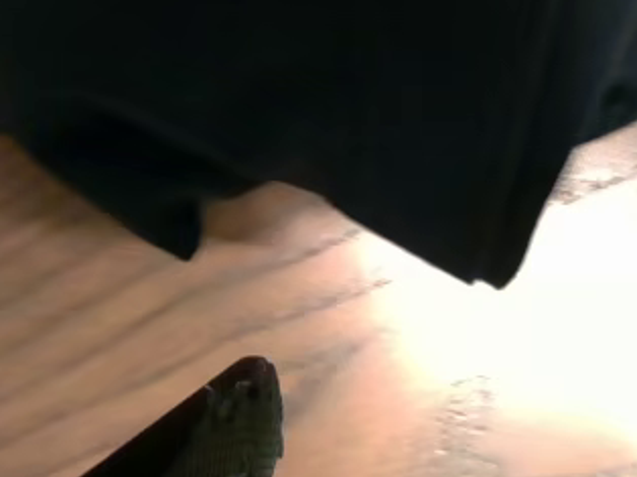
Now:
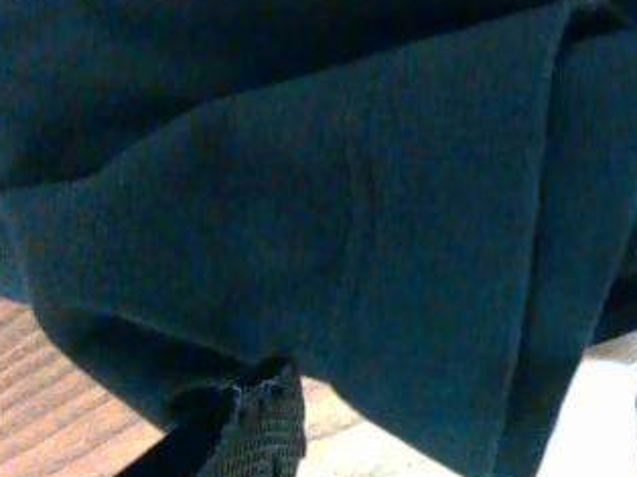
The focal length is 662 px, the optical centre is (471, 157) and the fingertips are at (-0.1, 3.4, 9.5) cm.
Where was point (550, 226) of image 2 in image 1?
[568, 26]
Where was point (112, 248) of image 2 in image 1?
[104, 34]
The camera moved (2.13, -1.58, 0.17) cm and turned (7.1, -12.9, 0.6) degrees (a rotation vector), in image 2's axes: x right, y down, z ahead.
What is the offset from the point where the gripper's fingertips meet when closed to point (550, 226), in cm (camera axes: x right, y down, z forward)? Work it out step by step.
Same point in image 1: (568, 26)
Lens distortion: small
Without the rotation = (568, 26) rotated by (-7.1, 12.9, -0.6) degrees = (724, 103)
Shift in x = 724 - 550 = 174 px
Pixels from centre = 724 - 471 = 253 px
Depth = (focal length · move right - pixels from centre · move ahead) / shift = (662 · 2.13 - 253 · 0.17) / 174 = (1410.06 - 43.01) / 174 = 1367.05 / 174 = 7.9 cm
Right of the camera = (x - centre x) · depth / focal length = (550 - 471) · 7.9 / 662 = 0.9 cm
Down from the camera = (y - centre y) · depth / focal length = (226 - 157) · 7.9 / 662 = 0.8 cm
From the fingertips = (right, down, depth) - fingertips = (0.9, 0.8, 7.9) - (-0.1, 3.4, 9.5) = (1.0, -2.6, -1.6) cm
Between the fingers? no
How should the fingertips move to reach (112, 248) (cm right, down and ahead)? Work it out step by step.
Same point in image 1: (104, 34)
Lens distortion: small
Without the rotation = (104, 34) rotated by (-7.1, 12.9, -0.6) degrees = (283, 128)
Shift in x = 283 - 112 = 171 px
Pixels from centre = 283 - 471 = -188 px
Depth = (focal length · move right - pixels from centre · move ahead) / shift = (662 · 2.13 - (-188) · 0.17) / 171 = (1410.06 - (-31.96)) / 171 = 1442.02 / 171 = 8.4 cm
Right of the camera = (x - centre x) · depth / focal length = (112 - 471) · 8.4 / 662 = -4.6 cm
Down from the camera = (y - centre y) · depth / focal length = (248 - 157) · 8.4 / 662 = 1.2 cm
From the fingertips = (right, down, depth) - fingertips = (-4.6, 1.2, 8.4) - (-0.1, 3.4, 9.5) = (-4.5, -2.2, -1.1) cm
Between the fingers? no
